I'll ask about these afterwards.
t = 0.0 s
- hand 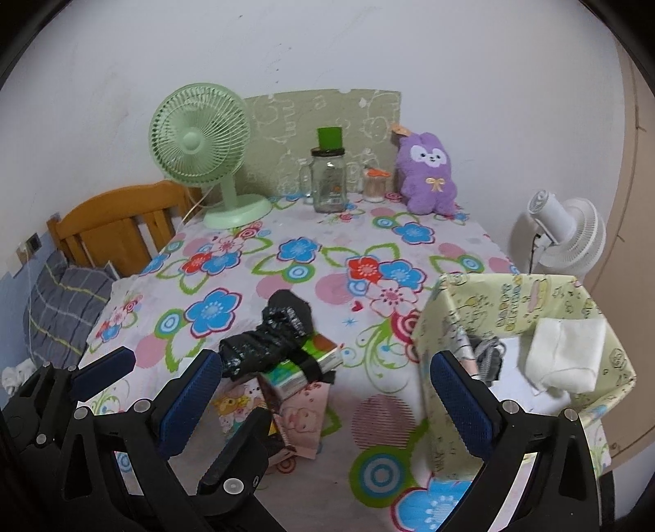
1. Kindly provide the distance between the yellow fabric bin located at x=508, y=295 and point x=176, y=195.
~77.8 centimeters
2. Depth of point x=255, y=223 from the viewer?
~52.5 centimeters
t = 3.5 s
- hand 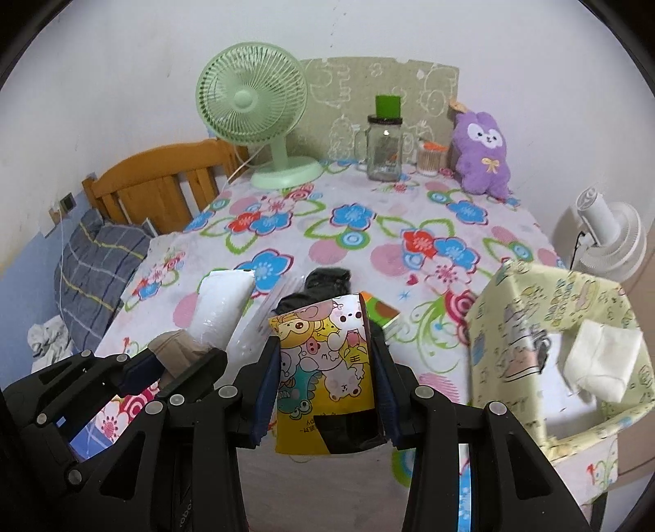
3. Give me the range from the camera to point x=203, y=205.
~76.0 centimeters
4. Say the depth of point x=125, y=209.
~82.4 centimeters
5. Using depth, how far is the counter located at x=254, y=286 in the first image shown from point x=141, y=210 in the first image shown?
~61.2 centimeters
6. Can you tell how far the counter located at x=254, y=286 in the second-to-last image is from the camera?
~35.4 centimeters
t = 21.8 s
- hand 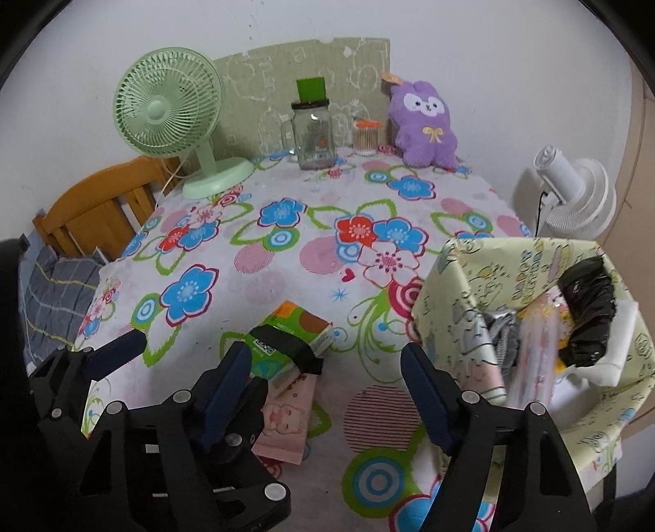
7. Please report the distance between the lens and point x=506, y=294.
~17.0 centimeters
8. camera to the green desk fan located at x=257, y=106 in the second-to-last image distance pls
~34.7 centimeters
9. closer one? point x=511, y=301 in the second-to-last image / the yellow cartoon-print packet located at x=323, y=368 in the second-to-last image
the yellow cartoon-print packet located at x=323, y=368 in the second-to-last image
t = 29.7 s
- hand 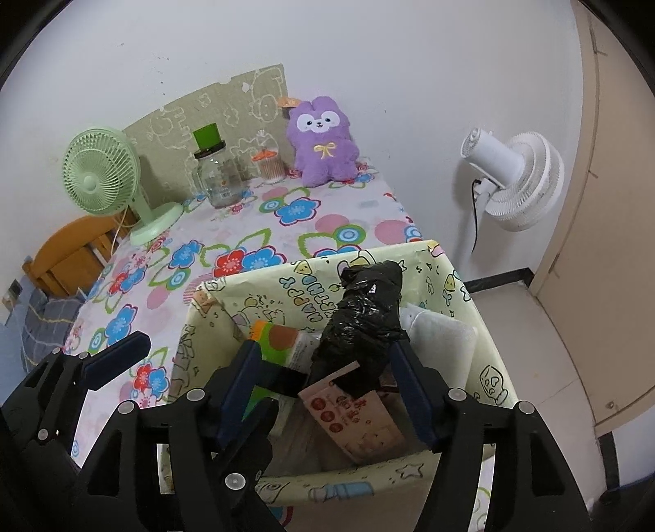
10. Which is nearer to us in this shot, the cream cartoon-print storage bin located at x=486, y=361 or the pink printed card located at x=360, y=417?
the cream cartoon-print storage bin
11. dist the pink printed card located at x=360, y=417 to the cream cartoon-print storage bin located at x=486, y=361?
~8.1 centimeters
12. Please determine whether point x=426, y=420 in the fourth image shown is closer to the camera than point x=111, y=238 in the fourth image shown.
yes
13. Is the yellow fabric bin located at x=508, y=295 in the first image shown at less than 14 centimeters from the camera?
no
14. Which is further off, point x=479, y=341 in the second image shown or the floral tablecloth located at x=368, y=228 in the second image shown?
the floral tablecloth located at x=368, y=228 in the second image shown
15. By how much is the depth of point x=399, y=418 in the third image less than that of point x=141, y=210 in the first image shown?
46.5 centimeters
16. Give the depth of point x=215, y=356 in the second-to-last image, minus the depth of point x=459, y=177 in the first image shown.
-38.2 centimeters
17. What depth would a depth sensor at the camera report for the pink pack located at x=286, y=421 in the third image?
~16.3 centimeters
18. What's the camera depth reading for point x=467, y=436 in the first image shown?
~6.7 centimeters
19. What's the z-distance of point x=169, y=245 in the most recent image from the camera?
~45.1 centimeters
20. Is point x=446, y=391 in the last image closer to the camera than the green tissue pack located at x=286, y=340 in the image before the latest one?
yes
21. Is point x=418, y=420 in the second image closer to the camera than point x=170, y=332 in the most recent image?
yes
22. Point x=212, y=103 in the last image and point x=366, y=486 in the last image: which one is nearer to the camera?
point x=366, y=486 in the last image
